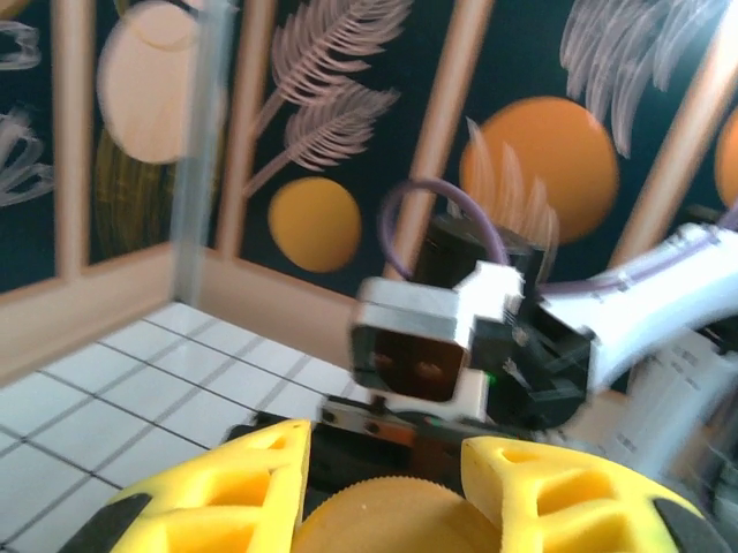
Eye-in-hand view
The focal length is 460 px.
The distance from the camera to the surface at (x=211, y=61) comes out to 80.2 centimetres.
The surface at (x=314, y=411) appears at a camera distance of 71.3 centimetres.
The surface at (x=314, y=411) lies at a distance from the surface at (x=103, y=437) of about 28.8 centimetres.
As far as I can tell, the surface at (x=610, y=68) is 65.0 centimetres from the camera.
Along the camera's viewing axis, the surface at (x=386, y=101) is 75.4 centimetres out.
